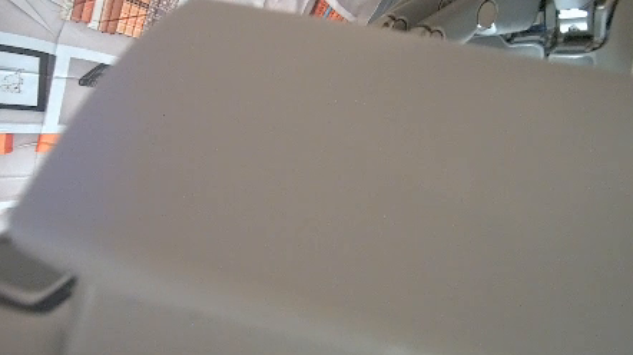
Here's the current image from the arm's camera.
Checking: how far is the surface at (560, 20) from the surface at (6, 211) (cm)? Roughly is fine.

80 cm

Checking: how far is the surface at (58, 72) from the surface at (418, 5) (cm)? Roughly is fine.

56 cm

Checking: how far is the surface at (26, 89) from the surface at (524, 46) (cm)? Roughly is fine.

63 cm

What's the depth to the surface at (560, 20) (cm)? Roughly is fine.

19 cm

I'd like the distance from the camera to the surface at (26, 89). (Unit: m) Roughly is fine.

0.44 m

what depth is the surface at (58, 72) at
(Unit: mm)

467 mm

